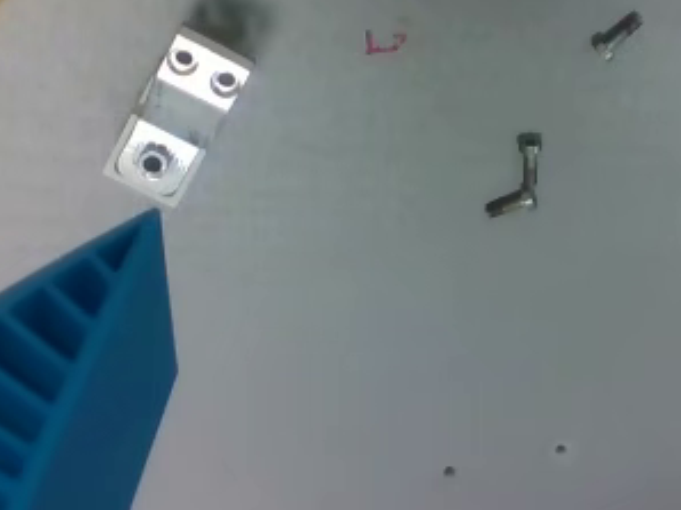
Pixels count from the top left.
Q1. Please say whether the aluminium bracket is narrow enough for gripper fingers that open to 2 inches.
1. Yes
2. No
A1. 1.

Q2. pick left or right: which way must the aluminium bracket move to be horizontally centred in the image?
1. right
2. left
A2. 1.

